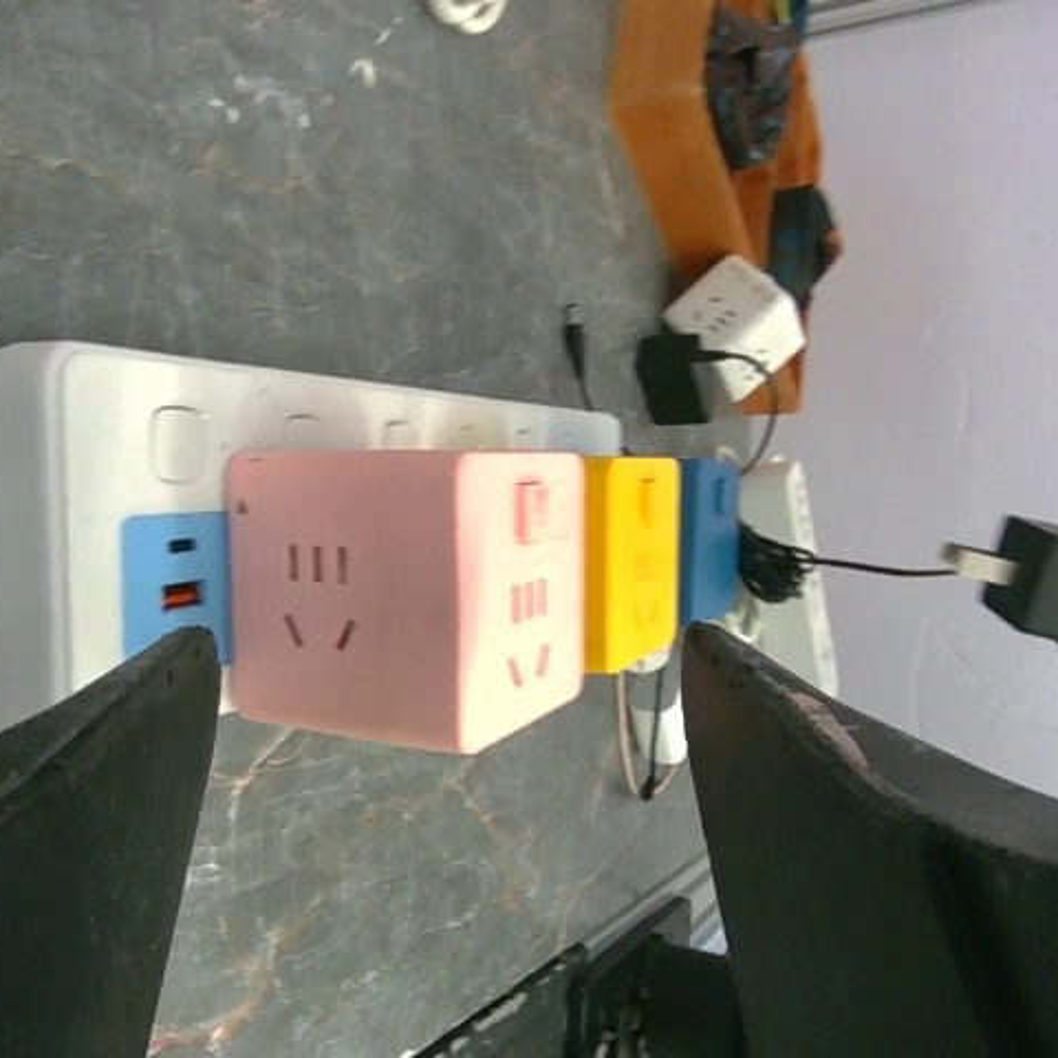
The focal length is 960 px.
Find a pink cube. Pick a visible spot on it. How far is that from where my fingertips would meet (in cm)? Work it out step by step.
Where the fingertips would meet: pixel (445, 651), depth ≈ 14.9 cm
Pink cube: pixel (406, 552), depth ≈ 18.4 cm
Forward = object depth - fingertip depth = 18.4 - 14.9 = 3.5 cm
Right of the fingertips ≈ -0.8 cm
Down from the fingertips ≈ -1.5 cm
Straight-line distance = sqrt(forward^2 + right^2 + down^2) = sqrt(3.5^2 + (-0.8)^2 + (-1.5)^2) = 3.9 cm
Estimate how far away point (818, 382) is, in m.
0.832
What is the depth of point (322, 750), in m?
0.290
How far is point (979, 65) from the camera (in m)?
0.796
